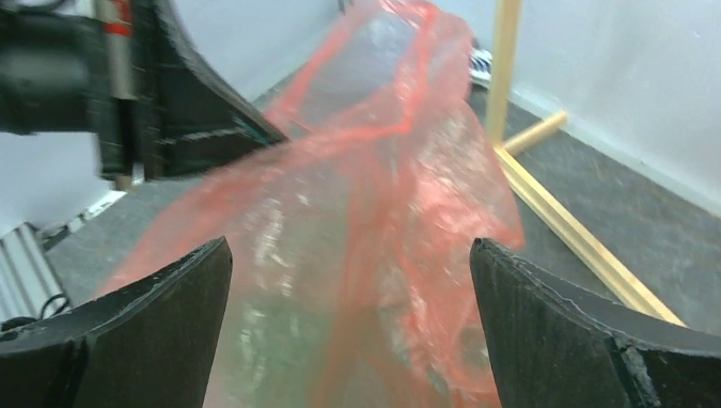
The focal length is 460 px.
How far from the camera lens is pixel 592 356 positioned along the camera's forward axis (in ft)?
0.243

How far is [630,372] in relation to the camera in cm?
6.4

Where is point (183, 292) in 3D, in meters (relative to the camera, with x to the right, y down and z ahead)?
(-0.041, 0.020, 0.106)

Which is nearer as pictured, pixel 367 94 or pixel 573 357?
pixel 573 357

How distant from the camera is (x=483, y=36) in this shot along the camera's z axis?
741 mm

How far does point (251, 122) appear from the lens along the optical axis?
0.852 feet

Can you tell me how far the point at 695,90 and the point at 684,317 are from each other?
0.265 meters

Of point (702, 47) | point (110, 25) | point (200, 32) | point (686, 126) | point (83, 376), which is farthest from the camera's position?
point (200, 32)

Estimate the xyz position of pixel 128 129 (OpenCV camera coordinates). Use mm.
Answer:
(-114, -36, 223)

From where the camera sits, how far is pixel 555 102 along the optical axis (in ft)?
2.340

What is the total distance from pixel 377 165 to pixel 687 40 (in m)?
0.456

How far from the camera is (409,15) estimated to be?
11.64 inches

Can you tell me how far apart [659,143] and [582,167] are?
99mm

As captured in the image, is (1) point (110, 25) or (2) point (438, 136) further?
(2) point (438, 136)

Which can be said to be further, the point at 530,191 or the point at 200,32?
the point at 200,32

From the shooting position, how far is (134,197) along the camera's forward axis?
76.0 centimetres

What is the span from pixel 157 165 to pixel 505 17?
14.97 inches

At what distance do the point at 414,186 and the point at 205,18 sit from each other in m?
0.654

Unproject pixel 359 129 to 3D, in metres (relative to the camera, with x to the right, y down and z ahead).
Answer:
(-0.001, -0.044, 0.273)

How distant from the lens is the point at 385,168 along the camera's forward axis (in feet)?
0.895

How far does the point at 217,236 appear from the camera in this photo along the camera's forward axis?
0.243 metres

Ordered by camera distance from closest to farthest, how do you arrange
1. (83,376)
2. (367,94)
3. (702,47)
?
(83,376) → (367,94) → (702,47)

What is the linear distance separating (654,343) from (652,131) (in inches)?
26.26
